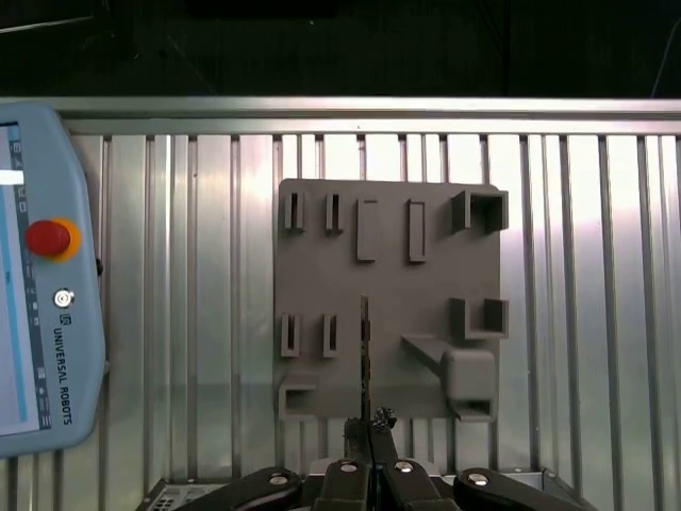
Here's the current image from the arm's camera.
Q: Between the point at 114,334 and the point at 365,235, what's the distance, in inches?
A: Approximately 9.6 inches
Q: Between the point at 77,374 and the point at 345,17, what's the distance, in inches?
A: Approximately 47.0 inches
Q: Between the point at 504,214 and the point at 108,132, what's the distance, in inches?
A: Approximately 14.4 inches
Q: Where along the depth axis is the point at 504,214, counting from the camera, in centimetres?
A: Approximately 35.8 centimetres
